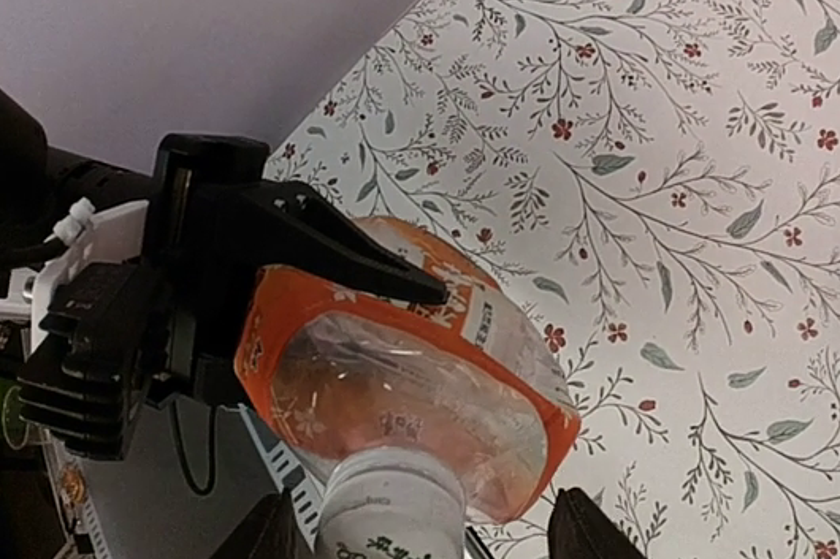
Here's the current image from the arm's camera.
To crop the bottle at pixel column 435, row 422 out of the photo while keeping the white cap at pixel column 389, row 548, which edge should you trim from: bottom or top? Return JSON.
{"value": "top"}
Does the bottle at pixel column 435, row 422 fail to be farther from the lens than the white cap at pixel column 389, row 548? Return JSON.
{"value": "no"}
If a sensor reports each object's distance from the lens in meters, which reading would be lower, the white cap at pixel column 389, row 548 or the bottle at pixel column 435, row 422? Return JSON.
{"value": "the white cap"}
